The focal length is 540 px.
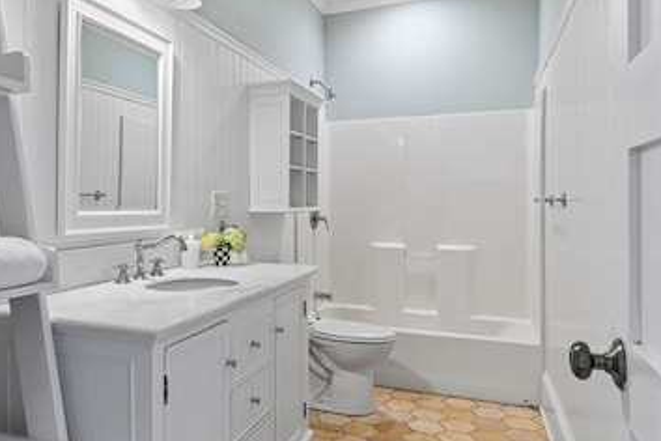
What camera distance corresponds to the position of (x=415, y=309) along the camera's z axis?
4031 mm

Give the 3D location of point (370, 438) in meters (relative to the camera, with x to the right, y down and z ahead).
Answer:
(0.17, 1.08, 2.81)

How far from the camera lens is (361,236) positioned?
4.17 meters

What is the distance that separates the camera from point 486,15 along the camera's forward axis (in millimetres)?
4065

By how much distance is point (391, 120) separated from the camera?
161 inches

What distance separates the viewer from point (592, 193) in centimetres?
193

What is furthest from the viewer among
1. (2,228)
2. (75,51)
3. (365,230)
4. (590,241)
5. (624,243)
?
(365,230)

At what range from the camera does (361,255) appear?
4.17 m

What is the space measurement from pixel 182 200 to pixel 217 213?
322 millimetres

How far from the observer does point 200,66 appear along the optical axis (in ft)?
7.79

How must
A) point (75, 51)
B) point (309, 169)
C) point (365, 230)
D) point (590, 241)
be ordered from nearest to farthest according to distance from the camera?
1. point (75, 51)
2. point (590, 241)
3. point (309, 169)
4. point (365, 230)

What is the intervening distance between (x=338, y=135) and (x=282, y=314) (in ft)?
7.83

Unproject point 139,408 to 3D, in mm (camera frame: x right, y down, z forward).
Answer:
(-442, 431, 1198)

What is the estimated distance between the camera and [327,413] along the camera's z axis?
3.07m

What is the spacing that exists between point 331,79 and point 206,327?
324 cm

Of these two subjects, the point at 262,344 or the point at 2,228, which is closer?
the point at 2,228

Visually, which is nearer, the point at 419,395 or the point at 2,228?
the point at 2,228

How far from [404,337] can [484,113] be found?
164 cm

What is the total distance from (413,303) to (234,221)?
5.79 feet

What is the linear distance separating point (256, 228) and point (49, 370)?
188 cm

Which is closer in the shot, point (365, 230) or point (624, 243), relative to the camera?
point (624, 243)

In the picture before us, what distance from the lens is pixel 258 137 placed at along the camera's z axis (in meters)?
2.93

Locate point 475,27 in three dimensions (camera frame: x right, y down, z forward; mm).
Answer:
(994, -1388, 4074)
